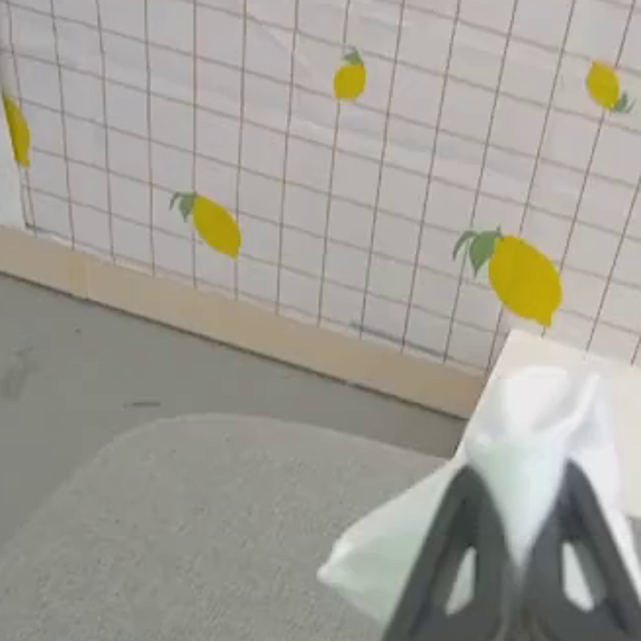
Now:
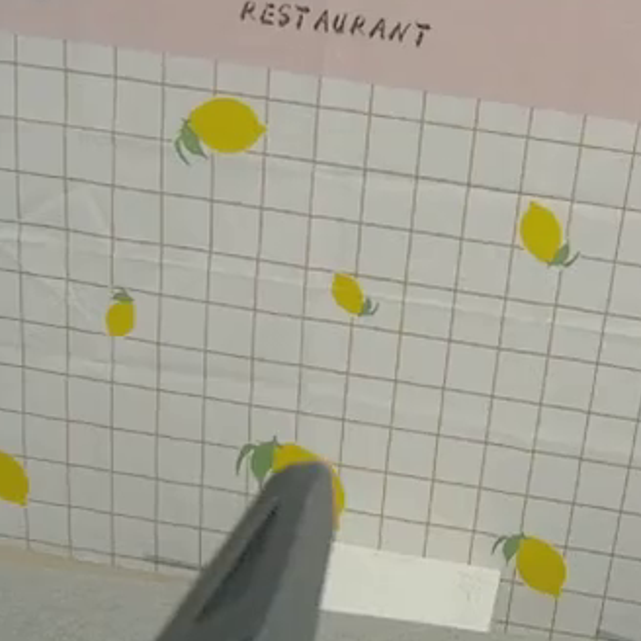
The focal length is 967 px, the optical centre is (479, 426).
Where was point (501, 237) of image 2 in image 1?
out of view
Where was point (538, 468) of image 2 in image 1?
out of view
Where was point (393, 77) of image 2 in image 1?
out of view
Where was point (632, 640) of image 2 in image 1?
out of view
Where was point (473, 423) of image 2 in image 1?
out of view
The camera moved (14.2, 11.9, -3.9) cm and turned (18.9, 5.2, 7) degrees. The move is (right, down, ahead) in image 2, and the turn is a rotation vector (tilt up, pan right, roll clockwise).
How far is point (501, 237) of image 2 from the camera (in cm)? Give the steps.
Same point in image 1: out of view, so can't triangulate
Depth ≈ 93.4 cm
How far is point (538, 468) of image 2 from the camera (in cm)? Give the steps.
Same point in image 1: out of view, so can't triangulate
Depth ≈ 101.0 cm
